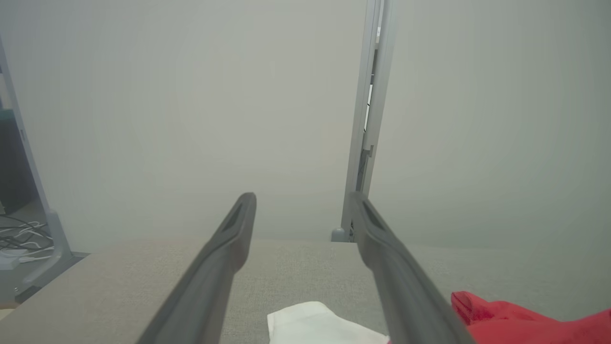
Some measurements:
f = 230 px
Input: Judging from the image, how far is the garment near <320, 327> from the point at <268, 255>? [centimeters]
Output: The distance is about 16.8 centimeters.
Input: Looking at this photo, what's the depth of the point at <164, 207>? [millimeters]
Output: Looks like 730 millimeters.
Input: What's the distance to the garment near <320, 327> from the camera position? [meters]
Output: Close to 0.253 meters.
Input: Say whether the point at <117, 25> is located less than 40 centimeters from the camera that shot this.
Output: No
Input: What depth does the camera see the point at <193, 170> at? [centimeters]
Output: 68.3 centimeters or so.
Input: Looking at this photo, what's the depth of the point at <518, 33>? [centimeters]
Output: 53.9 centimeters from the camera.
